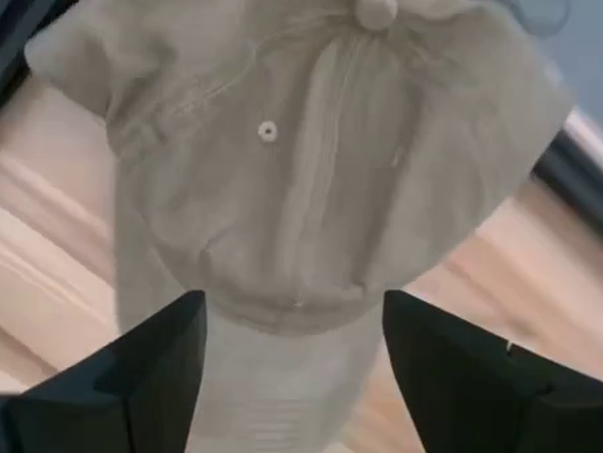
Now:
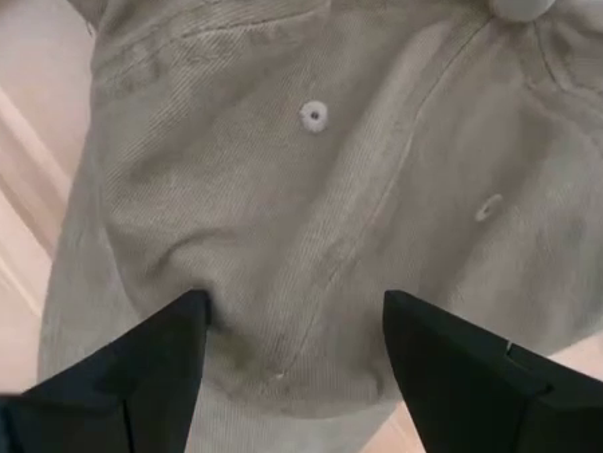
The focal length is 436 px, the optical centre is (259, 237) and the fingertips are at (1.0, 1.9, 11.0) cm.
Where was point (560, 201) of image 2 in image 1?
[437, 140]
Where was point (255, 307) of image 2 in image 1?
[267, 272]
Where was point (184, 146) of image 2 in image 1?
[193, 182]
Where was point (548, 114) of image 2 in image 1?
[419, 82]
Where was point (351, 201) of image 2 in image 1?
[310, 181]
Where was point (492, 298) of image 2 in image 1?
[414, 212]
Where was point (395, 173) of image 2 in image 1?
[333, 154]
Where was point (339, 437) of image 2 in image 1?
[349, 341]
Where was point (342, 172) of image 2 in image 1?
[299, 163]
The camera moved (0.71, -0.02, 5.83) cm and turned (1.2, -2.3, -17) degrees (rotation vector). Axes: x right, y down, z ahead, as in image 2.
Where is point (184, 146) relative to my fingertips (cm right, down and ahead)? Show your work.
In image 1: (193, 182)
Lens distortion: small
Corrected for the turn = (193, 182) rotated by (-1.2, 2.3, 17) degrees = (228, 177)
Parallax in x = 228 - 184 = 44 px
Pixels from centre = 228 - 259 = -31 px
Depth = (focal length · move right - pixels from centre · move ahead) / parallax = (436 · 0.71 - (-31) · 5.83) / 44 = (309.56 - (-180.73)) / 44 = 490.29 / 44 = 11.1 cm
Right of the camera = (x - centre x) · depth / focal length = (184 - 259) · 11.1 / 436 = -1.9 cm
Down from the camera = (y - centre y) · depth / focal length = (146 - 237) · 11.1 / 436 = -2.3 cm
From the fingertips = (right, down, depth) - fingertips = (-1.9, -2.3, 11.1) - (1.0, 1.9, 11.0) = (-2.9, -4.2, 0.1) cm
If I closed now, would that point be between the fingertips? no
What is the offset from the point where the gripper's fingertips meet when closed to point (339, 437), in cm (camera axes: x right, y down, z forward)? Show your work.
In image 1: (349, 341)
Lens distortion: small
Corrected for the turn = (349, 341) rotated by (-1.2, 2.3, 17) degrees = (331, 376)
Parallax in y = 376 - 437 = -61 px
Pixels from centre = 376 - 237 = 139 px
Depth = (focal length · move down - pixels from centre · move ahead) / parallax = (436 · (-0.02) - 139 · 5.83) / (-61) = (-8.72 - 810.37) / (-61) = -819.09 / (-61) = 13.4 cm
Right of the camera = (x - centre x) · depth / focal length = (339 - 259) · 13.4 / 436 = 2.5 cm
Down from the camera = (y - centre y) · depth / focal length = (437 - 237) · 13.4 / 436 = 6.1 cm
From the fingertips = (right, down, depth) - fingertips = (2.5, 6.1, 13.4) - (1.0, 1.9, 11.0) = (1.5, 4.2, 2.4) cm
If I closed now, would that point be between the fingertips? no
